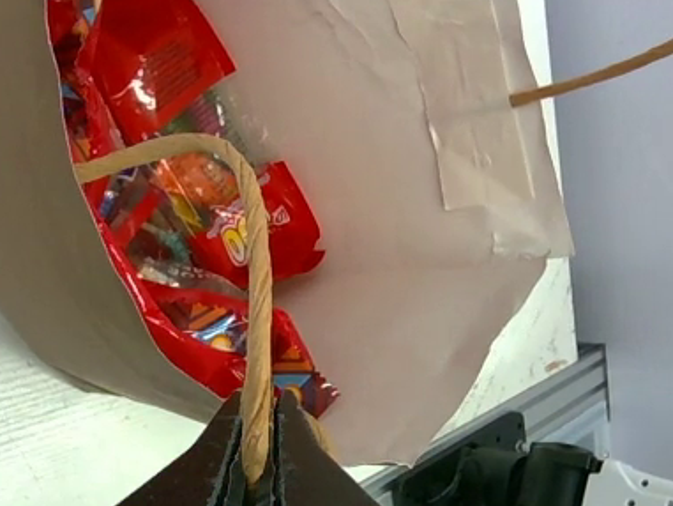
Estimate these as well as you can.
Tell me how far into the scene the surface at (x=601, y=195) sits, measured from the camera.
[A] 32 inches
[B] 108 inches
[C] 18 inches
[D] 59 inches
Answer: [A]
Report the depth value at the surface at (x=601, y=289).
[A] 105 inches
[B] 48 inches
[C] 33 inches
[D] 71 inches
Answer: [C]
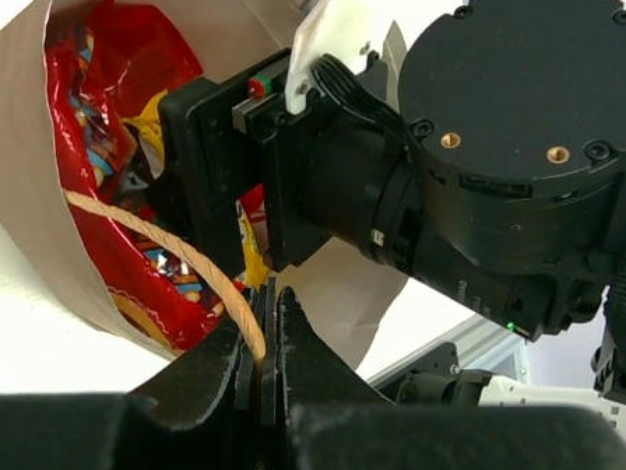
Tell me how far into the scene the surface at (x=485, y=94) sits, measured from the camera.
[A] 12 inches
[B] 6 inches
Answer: [B]
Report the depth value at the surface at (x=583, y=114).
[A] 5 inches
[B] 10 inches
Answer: [A]
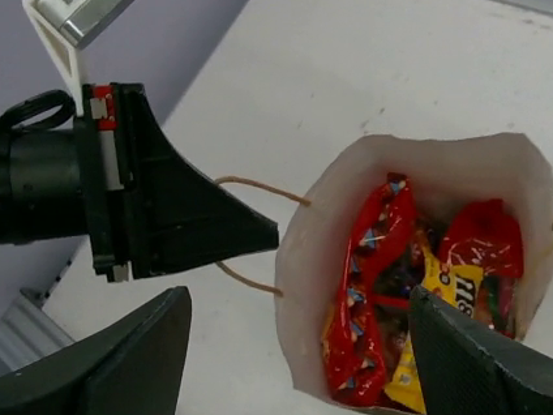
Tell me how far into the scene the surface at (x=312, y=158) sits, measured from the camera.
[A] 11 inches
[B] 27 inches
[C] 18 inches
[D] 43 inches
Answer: [B]
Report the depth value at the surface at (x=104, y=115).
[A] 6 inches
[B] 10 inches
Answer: [B]
